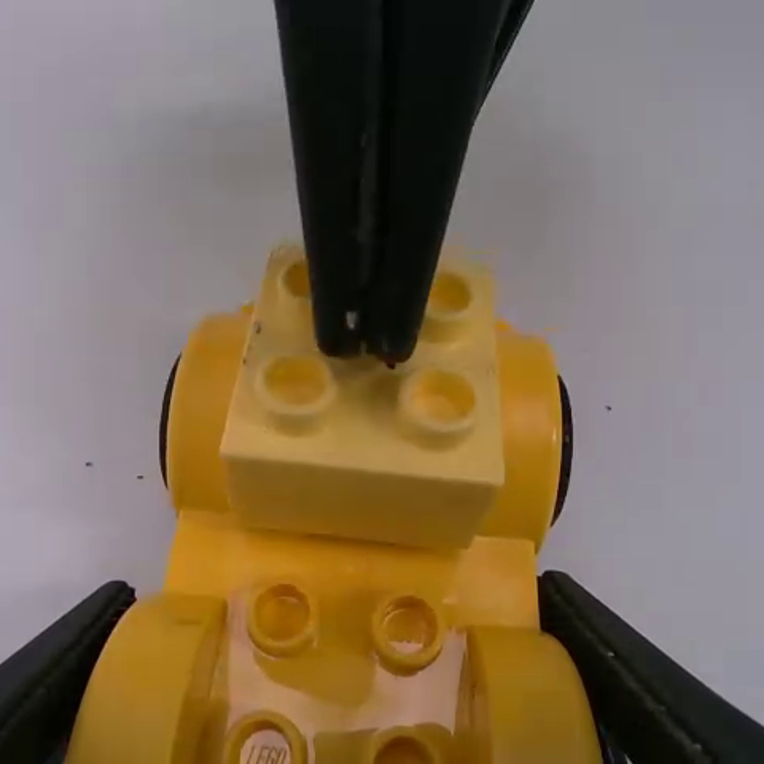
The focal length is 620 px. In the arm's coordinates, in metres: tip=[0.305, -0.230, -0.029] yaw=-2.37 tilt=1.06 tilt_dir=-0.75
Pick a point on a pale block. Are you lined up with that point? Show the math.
Pale block: at (362, 492)
Going straight down, the gripper lands at: (331, 613)
Gap right in the picture ≈ 0.007 m
Gap up in the picture ≈ 0.006 m
Picture right, in the arm's axes = (cos(yaw), sin(yaw)) = (cos(-2.37), sin(-2.37)) = (-0.717, -0.697)
Picture up, in the arm's axes = (-sin(yaw), cos(yaw)) = (0.697, -0.717)
Move = gap right × picture right + gap up × picture up = 0.007 × (-0.717, -0.697) + 0.006 × (0.697, -0.717) = (-0.001, -0.009) m
Goal = tip + move = (0.305, -0.230) + (-0.001, -0.009) = (0.304, -0.239) m
Distance to move = √((-0.001)² + (-0.009)²) = 0.009 m
Lined up (within 0.02 m)? 0.009 < 0.02, so yes
